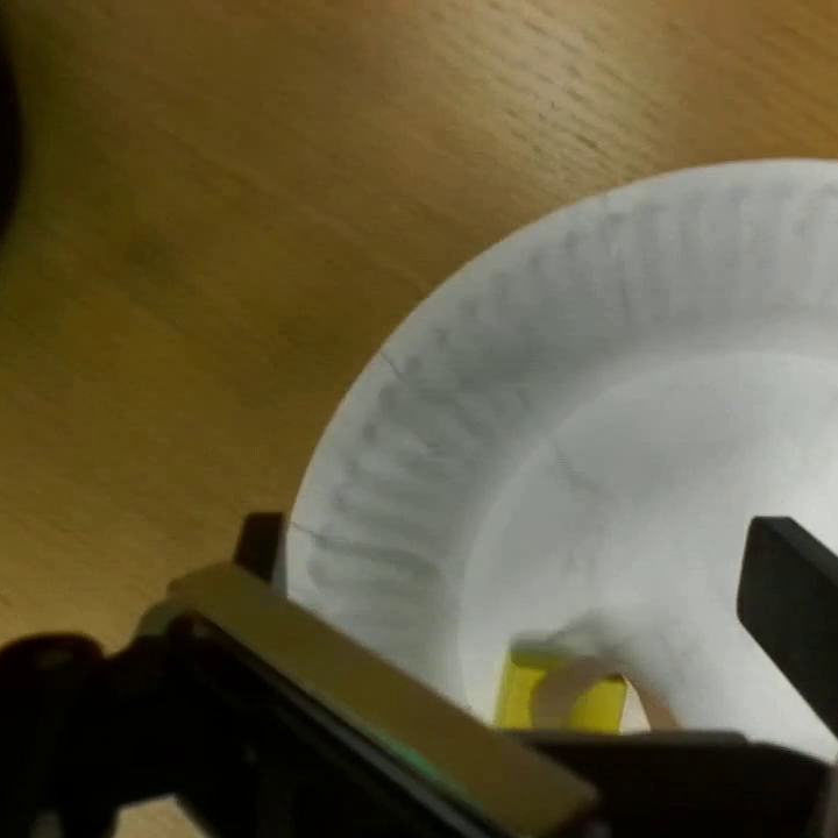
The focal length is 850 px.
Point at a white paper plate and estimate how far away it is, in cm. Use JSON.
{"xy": [785, 335], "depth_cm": 20.2}
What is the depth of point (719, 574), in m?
0.21
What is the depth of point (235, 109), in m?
0.21
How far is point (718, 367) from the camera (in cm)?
20.6
